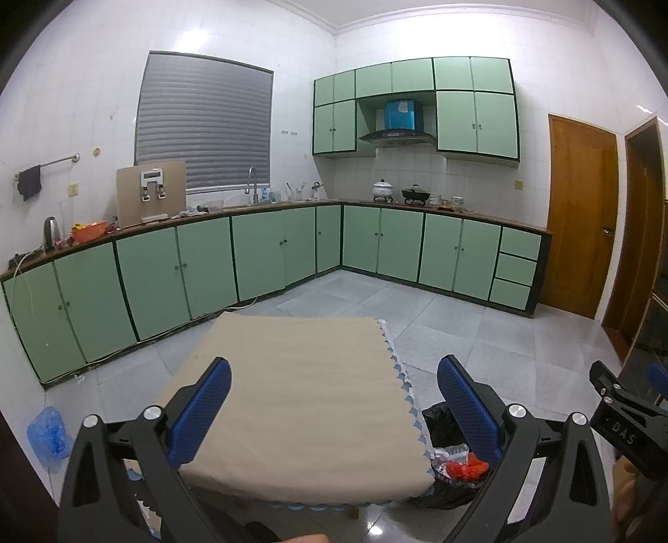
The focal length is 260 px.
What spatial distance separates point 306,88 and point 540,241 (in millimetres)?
2974

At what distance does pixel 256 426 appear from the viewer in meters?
0.412

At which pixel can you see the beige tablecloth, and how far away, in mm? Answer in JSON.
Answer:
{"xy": [300, 397], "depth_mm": 498}

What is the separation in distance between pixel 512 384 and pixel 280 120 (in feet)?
10.122

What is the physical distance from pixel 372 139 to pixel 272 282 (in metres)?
1.762

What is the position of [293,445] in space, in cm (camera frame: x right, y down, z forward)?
(-7.1, 28.2, 38.0)

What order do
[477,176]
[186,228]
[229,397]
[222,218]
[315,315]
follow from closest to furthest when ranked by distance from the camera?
1. [229,397]
2. [186,228]
3. [222,218]
4. [315,315]
5. [477,176]

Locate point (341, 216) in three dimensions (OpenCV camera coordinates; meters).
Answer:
(0.079, -0.740, 2.711)

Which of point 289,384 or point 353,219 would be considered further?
point 353,219

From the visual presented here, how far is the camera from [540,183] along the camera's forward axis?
1.758m

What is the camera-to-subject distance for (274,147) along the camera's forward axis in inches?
93.78

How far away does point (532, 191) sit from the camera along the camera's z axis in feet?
6.038

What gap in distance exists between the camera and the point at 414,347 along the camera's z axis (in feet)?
4.958

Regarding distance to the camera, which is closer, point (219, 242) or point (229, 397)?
point (229, 397)

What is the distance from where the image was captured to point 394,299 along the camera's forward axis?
2.175 meters

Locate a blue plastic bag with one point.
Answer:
[48, 432]

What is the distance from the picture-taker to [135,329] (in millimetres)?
1264

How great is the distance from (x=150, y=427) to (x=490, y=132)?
2.493 metres

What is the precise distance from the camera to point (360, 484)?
12.27 inches
